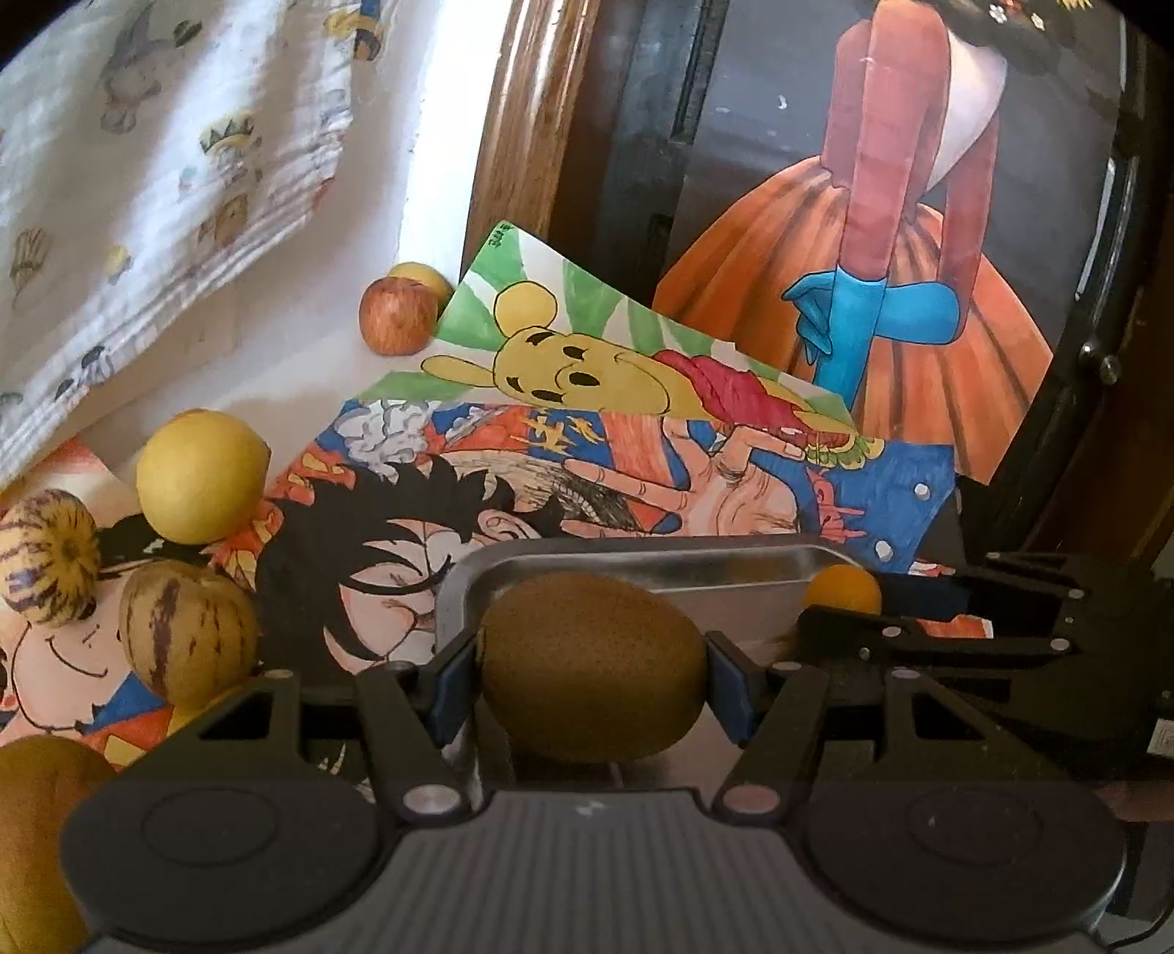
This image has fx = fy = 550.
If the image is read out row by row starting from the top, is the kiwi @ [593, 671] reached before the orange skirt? No.
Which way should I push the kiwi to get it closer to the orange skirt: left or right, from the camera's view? Right.
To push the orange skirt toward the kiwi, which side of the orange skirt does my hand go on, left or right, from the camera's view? Right.
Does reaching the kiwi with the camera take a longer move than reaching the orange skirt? No.
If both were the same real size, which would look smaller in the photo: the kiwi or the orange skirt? The orange skirt.
